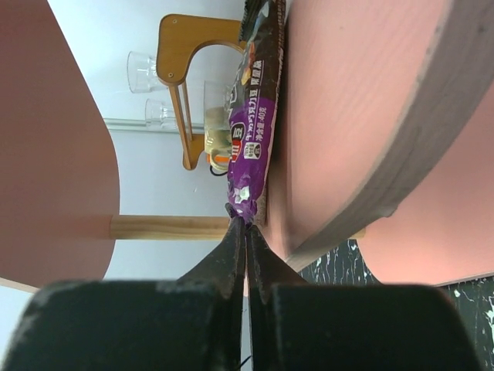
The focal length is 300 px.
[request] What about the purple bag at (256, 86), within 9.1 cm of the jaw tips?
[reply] yes
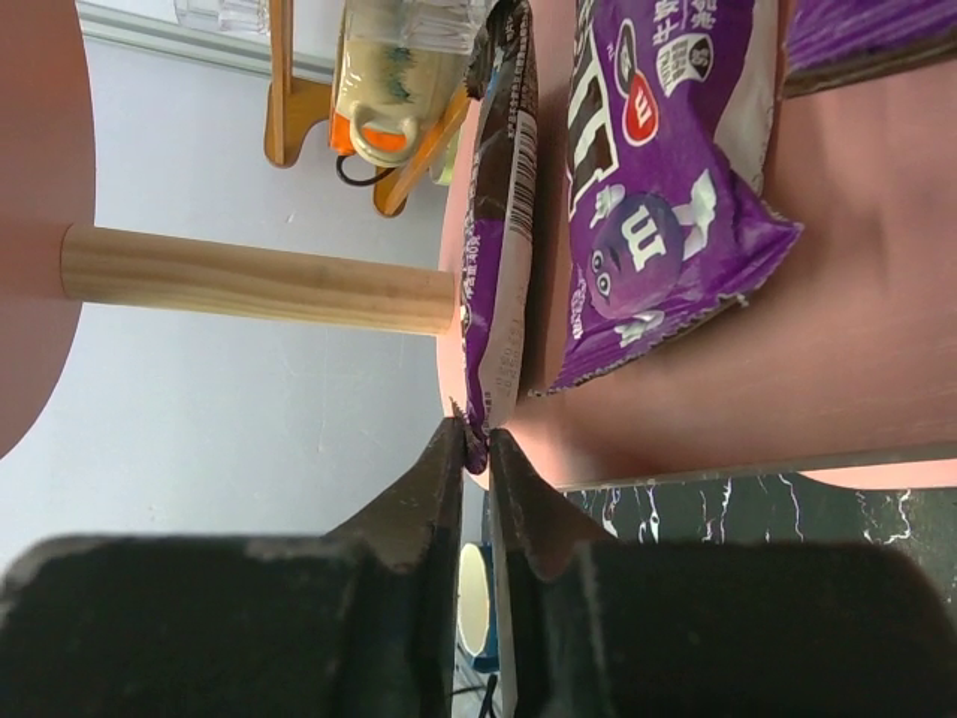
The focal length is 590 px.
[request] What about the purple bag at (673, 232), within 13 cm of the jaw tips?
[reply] yes
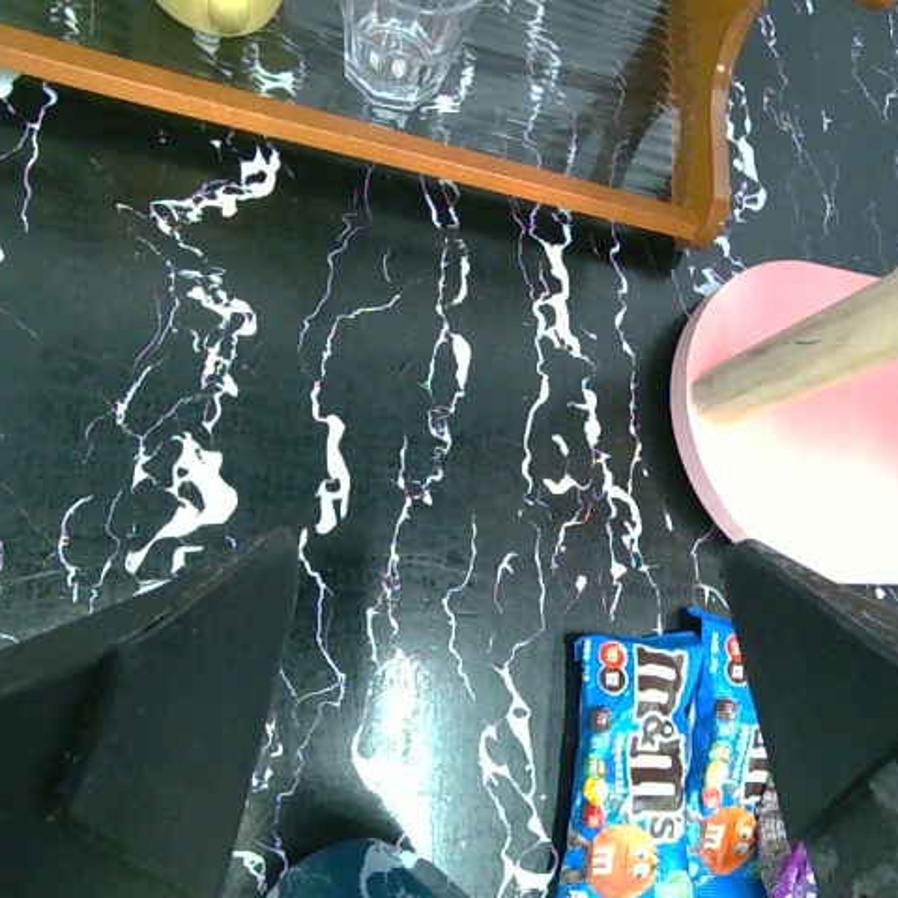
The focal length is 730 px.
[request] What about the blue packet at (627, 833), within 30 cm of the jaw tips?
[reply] yes
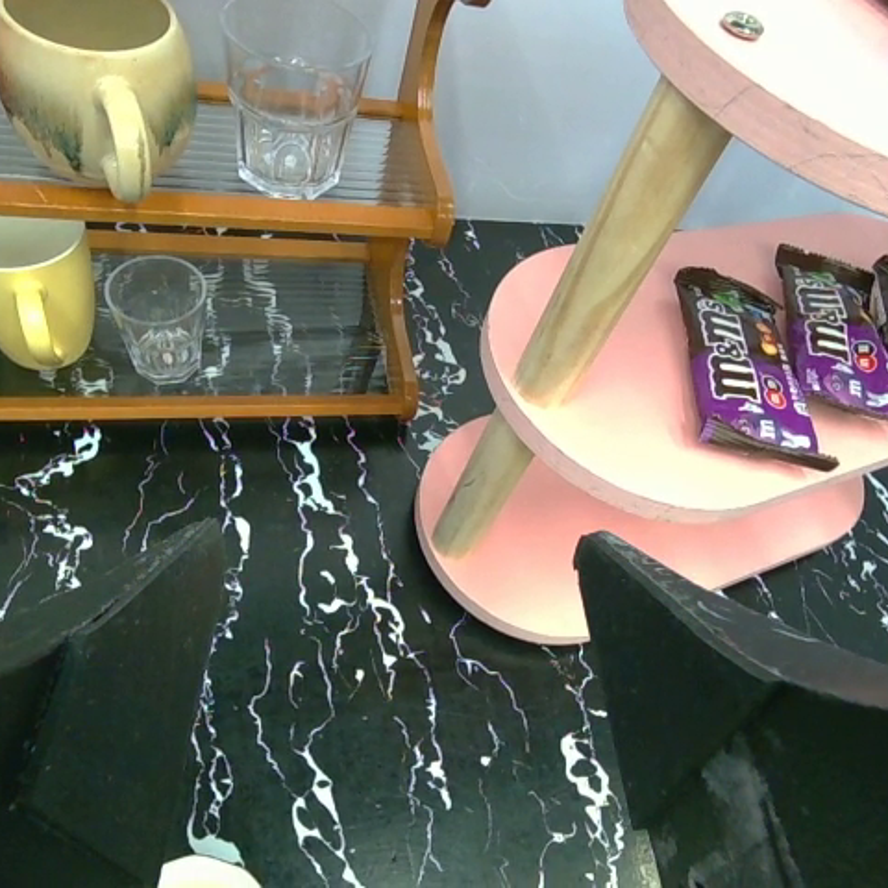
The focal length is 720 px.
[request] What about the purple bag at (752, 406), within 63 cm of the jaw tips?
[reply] yes
